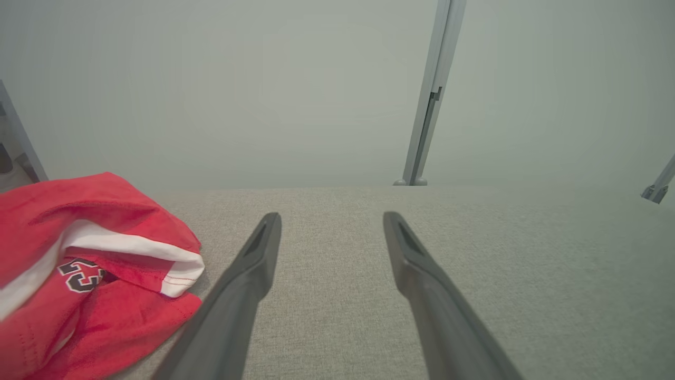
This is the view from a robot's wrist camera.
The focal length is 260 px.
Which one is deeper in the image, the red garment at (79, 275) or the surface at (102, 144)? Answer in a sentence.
Comparing how far the surface at (102, 144) and the red garment at (79, 275) are from the camera, the farther is the surface at (102, 144).
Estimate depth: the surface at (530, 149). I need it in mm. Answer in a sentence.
Measured from the camera, the surface at (530, 149) is 787 mm away.
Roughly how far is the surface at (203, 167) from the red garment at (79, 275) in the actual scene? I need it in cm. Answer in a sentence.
The surface at (203, 167) and the red garment at (79, 275) sit about 55.2 cm from each other.
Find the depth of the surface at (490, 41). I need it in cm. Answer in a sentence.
Along the camera's viewing axis, the surface at (490, 41) is 62.0 cm out.
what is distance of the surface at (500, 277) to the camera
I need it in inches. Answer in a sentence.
The depth of the surface at (500, 277) is 10.5 in.
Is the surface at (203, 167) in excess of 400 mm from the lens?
Yes.
